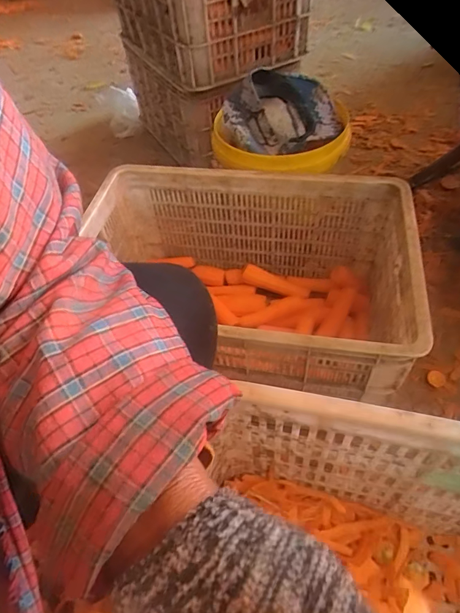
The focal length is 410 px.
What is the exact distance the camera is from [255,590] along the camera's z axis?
0.462ft

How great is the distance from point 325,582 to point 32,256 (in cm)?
20.4

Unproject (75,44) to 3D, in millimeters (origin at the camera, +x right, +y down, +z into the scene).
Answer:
(-630, -1070, 1683)

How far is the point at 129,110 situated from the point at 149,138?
11.8cm

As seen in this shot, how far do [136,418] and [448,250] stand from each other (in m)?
0.863

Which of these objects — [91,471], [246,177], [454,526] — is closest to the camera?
[91,471]

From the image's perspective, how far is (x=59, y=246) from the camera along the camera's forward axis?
0.233m

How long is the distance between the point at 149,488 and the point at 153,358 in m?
0.066

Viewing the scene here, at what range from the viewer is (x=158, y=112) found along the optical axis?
108.1 cm

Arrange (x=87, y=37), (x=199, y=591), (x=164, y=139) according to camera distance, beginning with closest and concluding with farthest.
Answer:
1. (x=199, y=591)
2. (x=164, y=139)
3. (x=87, y=37)

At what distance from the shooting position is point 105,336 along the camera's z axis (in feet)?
0.678

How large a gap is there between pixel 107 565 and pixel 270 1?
0.820 metres

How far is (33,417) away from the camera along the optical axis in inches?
7.11

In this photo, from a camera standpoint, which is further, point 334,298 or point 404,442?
point 334,298

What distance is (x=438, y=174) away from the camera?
0.981m

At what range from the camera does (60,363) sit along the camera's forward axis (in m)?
0.188

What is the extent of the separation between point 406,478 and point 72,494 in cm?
40.1

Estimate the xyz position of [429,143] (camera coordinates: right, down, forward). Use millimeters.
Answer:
(506, -413, 1045)

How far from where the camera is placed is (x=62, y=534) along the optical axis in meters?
0.167

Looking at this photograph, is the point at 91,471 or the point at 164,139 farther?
the point at 164,139

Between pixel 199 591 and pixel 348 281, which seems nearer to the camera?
pixel 199 591

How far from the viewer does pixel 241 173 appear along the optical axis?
0.665 m

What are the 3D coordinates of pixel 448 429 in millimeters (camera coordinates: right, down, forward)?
(192, 108, 363)
